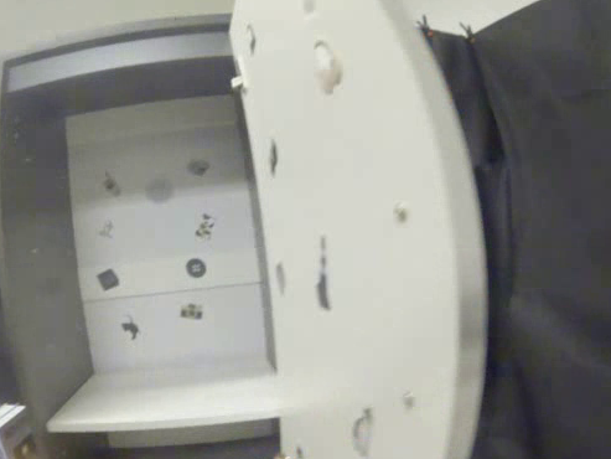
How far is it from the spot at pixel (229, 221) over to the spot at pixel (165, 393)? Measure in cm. 40.2 cm
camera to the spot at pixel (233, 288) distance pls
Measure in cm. 77.3 cm
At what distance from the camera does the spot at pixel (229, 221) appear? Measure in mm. 799 mm
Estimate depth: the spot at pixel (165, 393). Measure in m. 0.546 m
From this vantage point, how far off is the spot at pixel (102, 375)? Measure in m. 0.651 m
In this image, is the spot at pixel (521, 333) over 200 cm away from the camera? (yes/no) No
